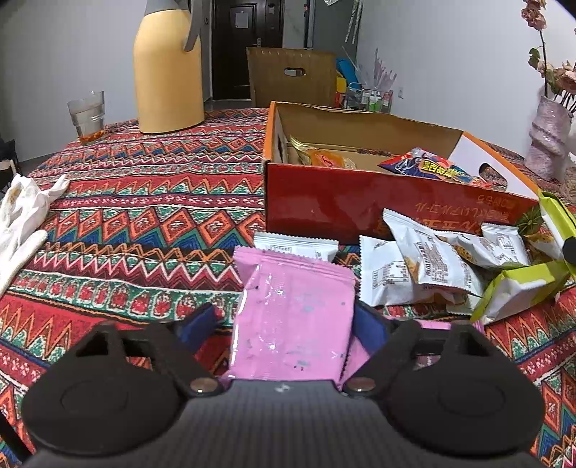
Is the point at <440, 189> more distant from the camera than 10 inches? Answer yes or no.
No.

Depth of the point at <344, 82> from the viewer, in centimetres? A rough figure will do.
216 centimetres.

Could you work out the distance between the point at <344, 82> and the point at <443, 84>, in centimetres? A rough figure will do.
127 centimetres.

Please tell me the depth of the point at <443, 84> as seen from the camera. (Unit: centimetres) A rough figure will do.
110 centimetres.

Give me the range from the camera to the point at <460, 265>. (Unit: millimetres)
154 millimetres.

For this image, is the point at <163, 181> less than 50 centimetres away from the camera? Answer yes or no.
Yes.

